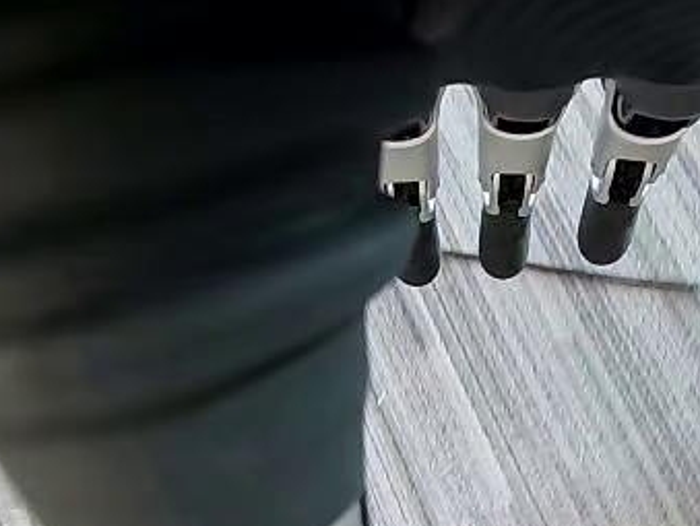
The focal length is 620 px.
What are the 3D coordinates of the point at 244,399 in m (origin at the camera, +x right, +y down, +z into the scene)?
(-0.009, 0.013, 0.059)

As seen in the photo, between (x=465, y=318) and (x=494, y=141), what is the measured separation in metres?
0.45

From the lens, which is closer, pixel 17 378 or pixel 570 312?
pixel 17 378

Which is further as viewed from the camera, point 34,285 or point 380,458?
point 380,458

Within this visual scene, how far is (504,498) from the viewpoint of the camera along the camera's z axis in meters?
0.55

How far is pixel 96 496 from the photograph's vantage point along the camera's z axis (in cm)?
6.1

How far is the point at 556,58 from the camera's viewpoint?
0.08m

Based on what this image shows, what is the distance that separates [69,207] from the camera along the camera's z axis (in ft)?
0.17

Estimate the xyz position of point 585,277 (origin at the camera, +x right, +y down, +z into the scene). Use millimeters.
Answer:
(212, 12, 541)

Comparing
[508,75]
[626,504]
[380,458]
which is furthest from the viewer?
[380,458]

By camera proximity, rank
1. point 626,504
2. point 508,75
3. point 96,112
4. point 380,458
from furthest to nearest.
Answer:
point 380,458 > point 626,504 > point 508,75 > point 96,112

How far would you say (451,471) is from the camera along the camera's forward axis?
1.902 feet

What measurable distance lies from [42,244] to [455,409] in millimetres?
565

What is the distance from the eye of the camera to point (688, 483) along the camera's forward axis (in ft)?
1.57

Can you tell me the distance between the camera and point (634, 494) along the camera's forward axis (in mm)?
497

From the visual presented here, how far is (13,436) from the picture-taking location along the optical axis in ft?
0.20

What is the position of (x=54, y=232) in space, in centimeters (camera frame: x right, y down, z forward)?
(-2.2, -0.2, 5.2)

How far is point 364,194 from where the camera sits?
64mm

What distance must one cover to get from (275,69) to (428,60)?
0.02 meters

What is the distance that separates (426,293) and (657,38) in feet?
1.77

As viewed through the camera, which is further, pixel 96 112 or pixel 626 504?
pixel 626 504

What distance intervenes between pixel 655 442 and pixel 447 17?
0.53 meters
